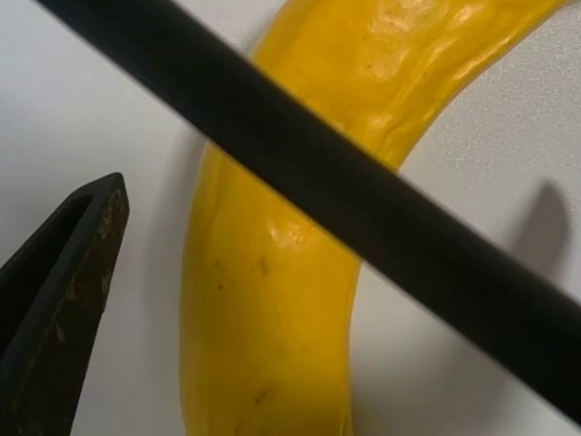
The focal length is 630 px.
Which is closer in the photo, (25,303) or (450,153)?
(25,303)

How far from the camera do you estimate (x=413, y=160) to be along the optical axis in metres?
0.140

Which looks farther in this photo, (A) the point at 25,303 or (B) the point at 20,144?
(B) the point at 20,144

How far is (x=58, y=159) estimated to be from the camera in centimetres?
15.2

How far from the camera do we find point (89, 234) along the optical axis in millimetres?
102

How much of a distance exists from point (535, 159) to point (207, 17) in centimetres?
7.9

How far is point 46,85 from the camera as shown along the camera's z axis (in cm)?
14.8

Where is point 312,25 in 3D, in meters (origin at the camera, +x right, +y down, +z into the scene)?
(0.004, -0.033, 0.107)

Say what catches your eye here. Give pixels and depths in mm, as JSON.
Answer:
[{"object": "banana", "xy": [273, 284], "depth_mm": 111}]

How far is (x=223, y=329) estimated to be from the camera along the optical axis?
0.114 m

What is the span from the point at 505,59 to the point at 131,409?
0.124m

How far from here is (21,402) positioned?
0.248 feet

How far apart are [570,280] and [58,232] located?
0.356 feet

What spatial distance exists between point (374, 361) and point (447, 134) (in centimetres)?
5.6

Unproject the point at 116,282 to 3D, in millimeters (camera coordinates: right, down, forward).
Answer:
(-43, 16, 156)

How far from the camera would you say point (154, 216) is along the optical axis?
0.151 meters

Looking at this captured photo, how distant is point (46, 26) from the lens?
146mm
